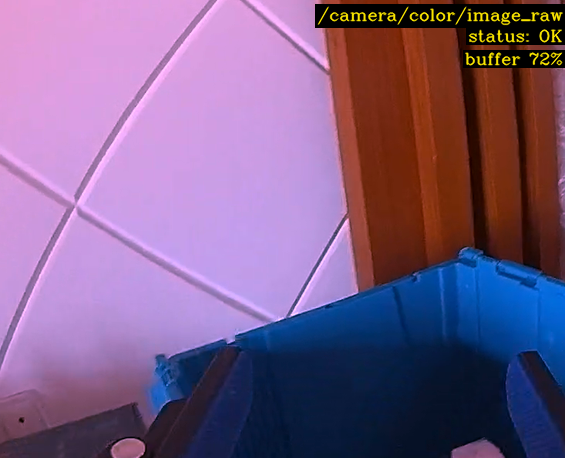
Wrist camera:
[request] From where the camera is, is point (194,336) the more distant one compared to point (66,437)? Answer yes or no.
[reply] Yes
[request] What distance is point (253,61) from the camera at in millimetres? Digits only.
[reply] 741
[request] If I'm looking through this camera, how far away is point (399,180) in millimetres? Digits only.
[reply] 763
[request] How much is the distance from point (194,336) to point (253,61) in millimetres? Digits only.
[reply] 461
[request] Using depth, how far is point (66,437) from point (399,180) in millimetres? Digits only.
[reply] 637
